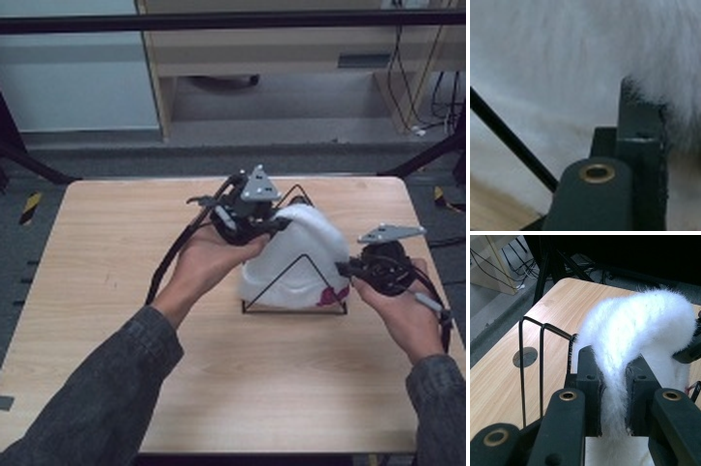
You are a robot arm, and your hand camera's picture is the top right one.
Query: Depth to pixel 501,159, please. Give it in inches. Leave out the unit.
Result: 8.6
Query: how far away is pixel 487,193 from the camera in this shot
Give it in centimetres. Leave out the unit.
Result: 21.9
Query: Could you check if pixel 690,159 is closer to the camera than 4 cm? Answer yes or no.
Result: no
